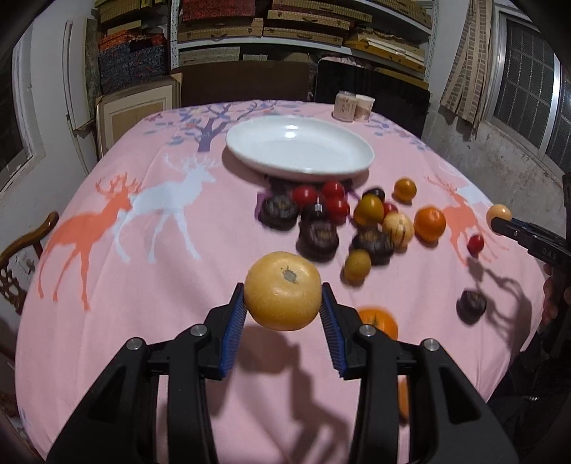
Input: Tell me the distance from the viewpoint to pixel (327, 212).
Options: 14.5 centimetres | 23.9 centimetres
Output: 23.9 centimetres
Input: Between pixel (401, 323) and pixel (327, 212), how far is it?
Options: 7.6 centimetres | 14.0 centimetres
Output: 14.0 centimetres
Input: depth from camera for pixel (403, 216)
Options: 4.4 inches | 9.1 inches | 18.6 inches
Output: 9.1 inches
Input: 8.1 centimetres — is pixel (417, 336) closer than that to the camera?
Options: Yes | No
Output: No
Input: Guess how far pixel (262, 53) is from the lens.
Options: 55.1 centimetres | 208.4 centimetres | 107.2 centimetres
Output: 107.2 centimetres
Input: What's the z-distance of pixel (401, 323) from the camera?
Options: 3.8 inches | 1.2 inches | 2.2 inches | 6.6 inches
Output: 6.6 inches
